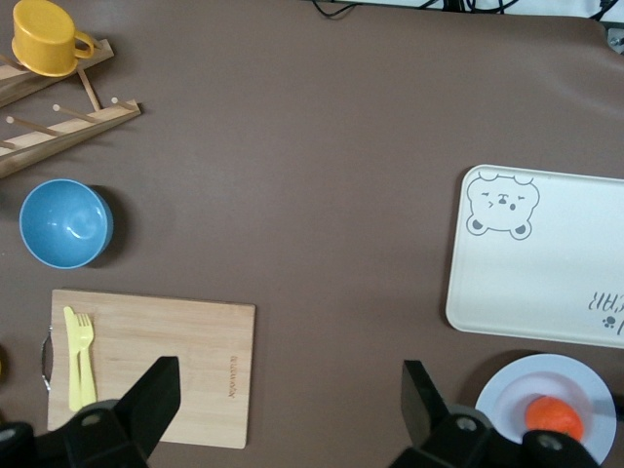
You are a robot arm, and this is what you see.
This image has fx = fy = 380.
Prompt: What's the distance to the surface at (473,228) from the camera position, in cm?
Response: The camera sees the surface at (473,228) at a depth of 60.0 centimeters.

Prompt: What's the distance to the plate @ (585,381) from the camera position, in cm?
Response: The camera sees the plate @ (585,381) at a depth of 59.2 centimeters.

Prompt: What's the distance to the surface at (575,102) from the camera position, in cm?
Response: The camera sees the surface at (575,102) at a depth of 58.9 centimeters.

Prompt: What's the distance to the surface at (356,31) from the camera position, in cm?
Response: The camera sees the surface at (356,31) at a depth of 58.9 centimeters.

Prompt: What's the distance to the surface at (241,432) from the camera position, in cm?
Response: The camera sees the surface at (241,432) at a depth of 61.5 centimeters.

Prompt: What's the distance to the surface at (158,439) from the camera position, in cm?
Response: The camera sees the surface at (158,439) at a depth of 13.2 centimeters.

